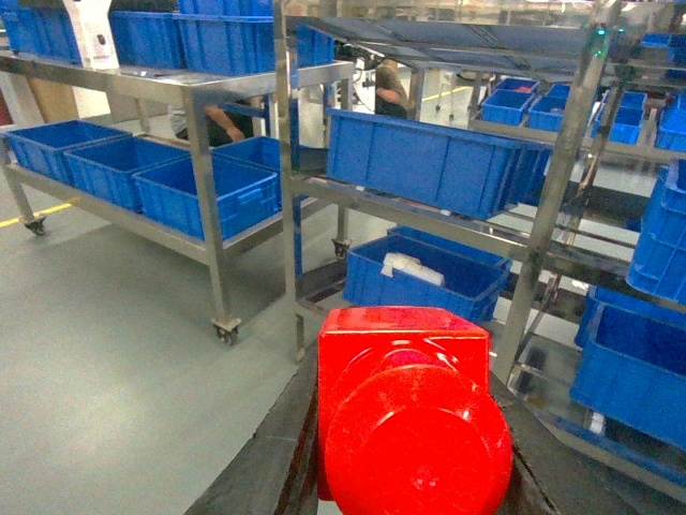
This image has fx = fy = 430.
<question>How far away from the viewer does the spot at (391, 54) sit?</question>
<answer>Roughly 1330 mm from the viewpoint.</answer>
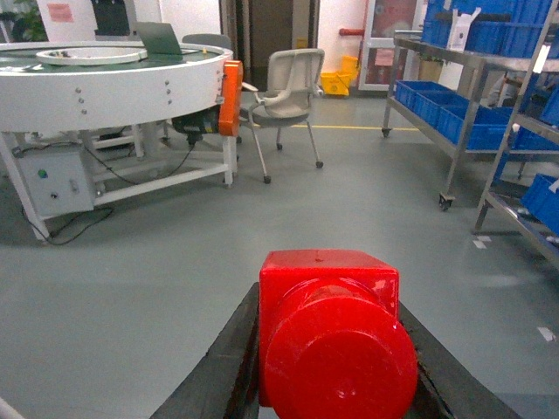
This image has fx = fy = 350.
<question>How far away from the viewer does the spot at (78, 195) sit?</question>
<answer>Roughly 1769 mm from the viewpoint.</answer>
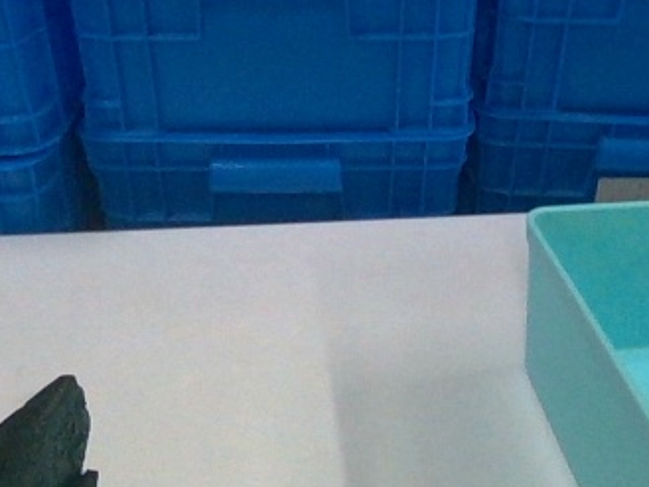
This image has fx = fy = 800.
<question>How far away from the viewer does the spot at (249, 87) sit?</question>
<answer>Roughly 602 mm from the viewpoint.</answer>
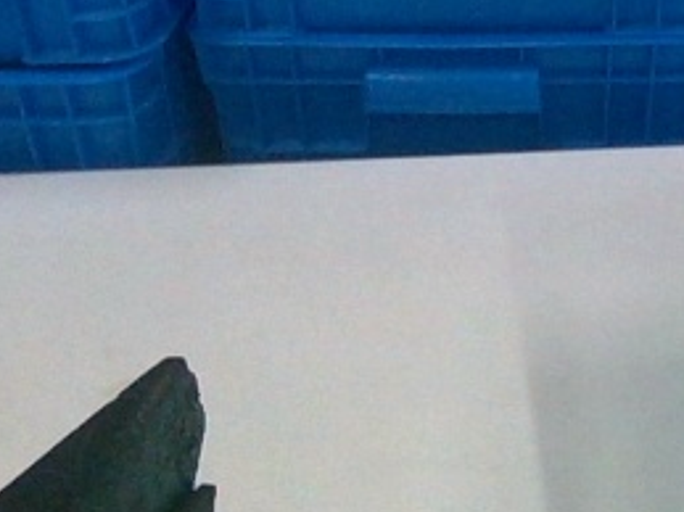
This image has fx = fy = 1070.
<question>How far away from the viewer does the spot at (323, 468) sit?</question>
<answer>Roughly 432 mm from the viewpoint.</answer>
